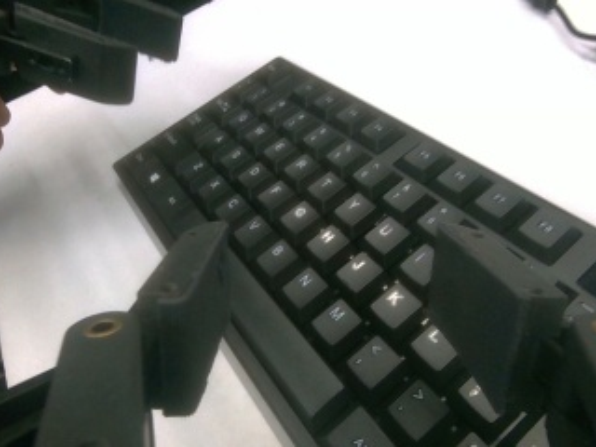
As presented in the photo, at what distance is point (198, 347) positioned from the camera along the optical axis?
74mm

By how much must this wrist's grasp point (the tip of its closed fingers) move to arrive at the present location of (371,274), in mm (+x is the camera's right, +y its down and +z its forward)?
(19, 12, 37)

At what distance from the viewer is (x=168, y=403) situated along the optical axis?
0.231 feet

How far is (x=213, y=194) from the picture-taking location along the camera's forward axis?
19.6 cm

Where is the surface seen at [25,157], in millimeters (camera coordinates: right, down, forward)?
(-198, -48, 290)

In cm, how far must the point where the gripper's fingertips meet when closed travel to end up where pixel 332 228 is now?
5.5

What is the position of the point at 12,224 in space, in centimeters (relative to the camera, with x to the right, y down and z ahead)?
(-17.7, 0.1, 24.7)

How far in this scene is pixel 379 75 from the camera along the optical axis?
26.3cm

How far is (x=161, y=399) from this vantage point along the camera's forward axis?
0.070 metres

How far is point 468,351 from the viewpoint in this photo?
85 millimetres

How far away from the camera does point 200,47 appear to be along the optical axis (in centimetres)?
33.8

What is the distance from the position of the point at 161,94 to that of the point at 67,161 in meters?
0.083

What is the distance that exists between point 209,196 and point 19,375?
118 millimetres

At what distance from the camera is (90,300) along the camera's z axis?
19.8cm

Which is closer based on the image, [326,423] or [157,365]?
[157,365]

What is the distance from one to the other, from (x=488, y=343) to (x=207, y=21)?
0.375 metres

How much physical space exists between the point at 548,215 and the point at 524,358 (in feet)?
0.321

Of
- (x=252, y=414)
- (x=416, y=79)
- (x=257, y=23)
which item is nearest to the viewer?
(x=252, y=414)

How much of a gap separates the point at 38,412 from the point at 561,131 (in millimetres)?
233

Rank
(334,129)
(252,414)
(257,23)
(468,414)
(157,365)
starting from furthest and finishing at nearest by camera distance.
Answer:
(257,23) > (334,129) > (252,414) > (468,414) > (157,365)

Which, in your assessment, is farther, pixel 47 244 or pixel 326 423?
pixel 47 244

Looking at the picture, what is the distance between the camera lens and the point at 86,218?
236 mm

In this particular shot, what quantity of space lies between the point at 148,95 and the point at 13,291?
6.60 inches

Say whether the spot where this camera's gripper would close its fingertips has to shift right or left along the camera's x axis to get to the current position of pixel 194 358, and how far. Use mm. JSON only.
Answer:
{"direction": "left", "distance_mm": 26}

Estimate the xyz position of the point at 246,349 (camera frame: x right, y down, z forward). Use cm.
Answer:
(-1.9, 4.7, 15.0)

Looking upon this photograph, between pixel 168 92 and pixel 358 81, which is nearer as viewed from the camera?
pixel 358 81

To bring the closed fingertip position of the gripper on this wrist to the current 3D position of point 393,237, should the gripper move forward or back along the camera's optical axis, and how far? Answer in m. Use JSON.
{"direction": "forward", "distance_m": 0.045}
